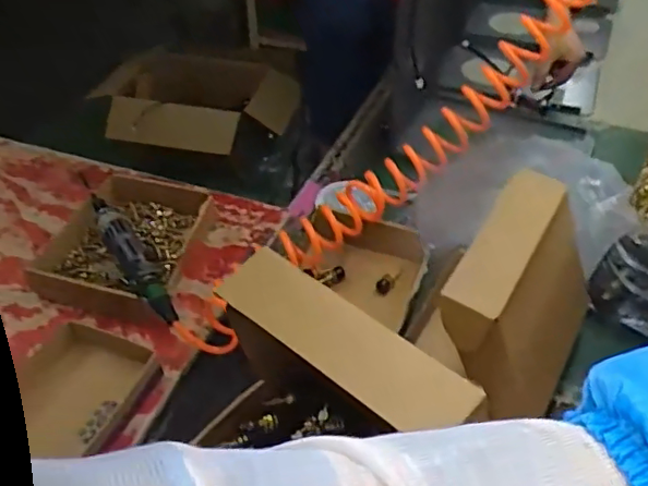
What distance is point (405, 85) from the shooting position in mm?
1286

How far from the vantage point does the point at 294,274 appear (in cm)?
53.2

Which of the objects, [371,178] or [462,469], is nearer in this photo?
[462,469]

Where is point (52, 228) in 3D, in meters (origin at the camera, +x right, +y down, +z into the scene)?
(-0.388, -0.021, 0.905)

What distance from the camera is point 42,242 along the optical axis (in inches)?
34.05

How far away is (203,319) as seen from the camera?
0.78 m

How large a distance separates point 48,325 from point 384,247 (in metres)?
0.45

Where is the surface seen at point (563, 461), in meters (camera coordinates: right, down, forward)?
(0.076, 0.070, 0.201)

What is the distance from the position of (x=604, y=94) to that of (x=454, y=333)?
0.96 meters

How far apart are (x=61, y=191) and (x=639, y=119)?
3.670ft

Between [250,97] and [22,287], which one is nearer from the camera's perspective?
[22,287]

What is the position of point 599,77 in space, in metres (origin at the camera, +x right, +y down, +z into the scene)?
(0.581, -0.348, 1.332)

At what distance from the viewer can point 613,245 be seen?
799mm

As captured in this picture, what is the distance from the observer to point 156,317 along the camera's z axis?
768mm

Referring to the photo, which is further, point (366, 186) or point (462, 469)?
point (366, 186)

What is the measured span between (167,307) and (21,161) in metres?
0.43

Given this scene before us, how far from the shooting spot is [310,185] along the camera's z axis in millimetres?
1016

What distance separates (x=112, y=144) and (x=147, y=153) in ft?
0.41

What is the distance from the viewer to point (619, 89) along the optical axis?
1.33m

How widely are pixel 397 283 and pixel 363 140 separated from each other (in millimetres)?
342

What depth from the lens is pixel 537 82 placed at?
118.3cm

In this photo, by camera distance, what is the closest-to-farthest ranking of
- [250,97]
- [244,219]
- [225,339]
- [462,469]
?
1. [462,469]
2. [225,339]
3. [244,219]
4. [250,97]

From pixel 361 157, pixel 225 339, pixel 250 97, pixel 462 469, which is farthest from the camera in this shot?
pixel 250 97
